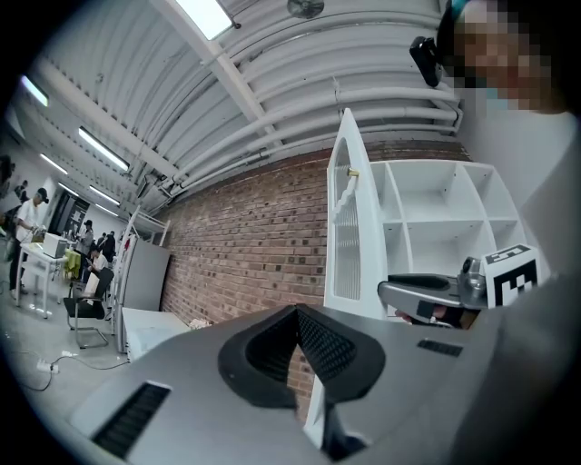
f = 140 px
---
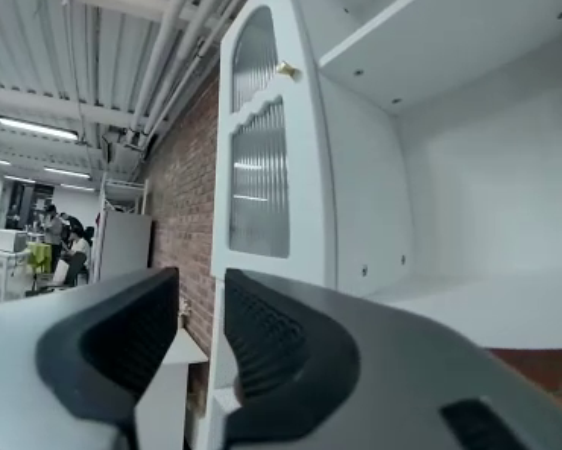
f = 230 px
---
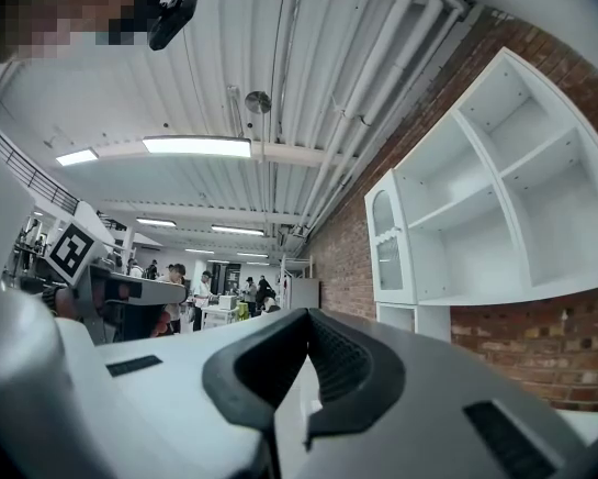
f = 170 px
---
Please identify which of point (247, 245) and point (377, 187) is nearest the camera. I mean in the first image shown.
Point (377, 187) is in front.
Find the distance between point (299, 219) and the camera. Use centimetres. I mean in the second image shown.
Close to 29.5 cm.
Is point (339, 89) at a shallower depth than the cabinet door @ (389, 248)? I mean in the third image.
Nope.
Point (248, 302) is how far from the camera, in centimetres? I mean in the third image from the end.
The camera is 86.2 cm from point (248, 302).
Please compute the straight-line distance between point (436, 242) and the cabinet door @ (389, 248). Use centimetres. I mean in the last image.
Straight line: 22.6 cm.
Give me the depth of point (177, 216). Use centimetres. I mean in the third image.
Roughly 338.2 cm from the viewpoint.
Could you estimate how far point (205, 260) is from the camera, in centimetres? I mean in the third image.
It's roughly 503.3 cm from the lens.
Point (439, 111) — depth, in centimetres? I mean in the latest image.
61.1 cm.
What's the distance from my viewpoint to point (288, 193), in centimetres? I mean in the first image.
I'd say 107.5 cm.
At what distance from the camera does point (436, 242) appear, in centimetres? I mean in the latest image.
Somewhere near 62.1 cm.
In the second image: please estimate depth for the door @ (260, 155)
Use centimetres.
Maybe 38.0 cm.
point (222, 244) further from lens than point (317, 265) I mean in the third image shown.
Yep.
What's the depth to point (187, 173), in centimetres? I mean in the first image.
Approximately 169.0 cm.
